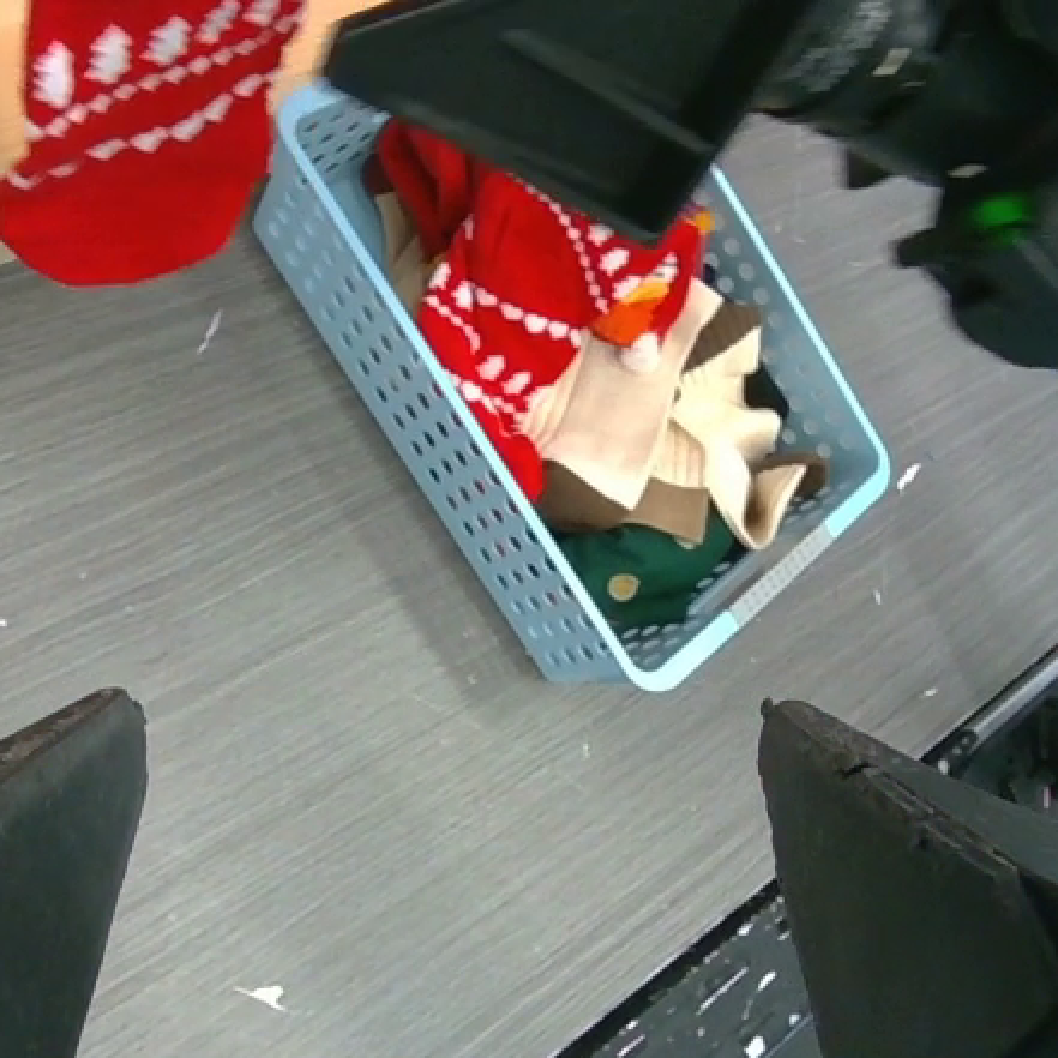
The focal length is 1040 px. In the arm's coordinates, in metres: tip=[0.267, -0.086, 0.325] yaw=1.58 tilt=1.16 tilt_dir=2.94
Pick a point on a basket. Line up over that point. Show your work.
Basket: at (313, 221)
Going straight down, the gripper lands at: (132, 793)
Offset right in the picture ≈ 0.048 m
Offset up in the picture ≈ 0.238 m
Picture right, in the arm's axes = (cos(yaw), sin(yaw)) = (cos(1.58), sin(1.58)) = (-0.009, 1.000)
Picture up, in the arm's axes = (-sin(yaw), cos(yaw)) = (-1.000, -0.009)
Move = offset right * picture right + offset up * picture up = 0.048 * (-0.009, 1.000) + 0.238 * (-1.000, -0.009) = (-0.238, 0.046) m
New position = tip + move = (0.267, -0.086) + (-0.238, 0.046) = (0.029, -0.040) m
Distance to move = sqrt((-0.238)^2 + 0.046^2) = 0.242 m
Already lined up (within 0.02 m)? 0.242 >= 0.02, so no
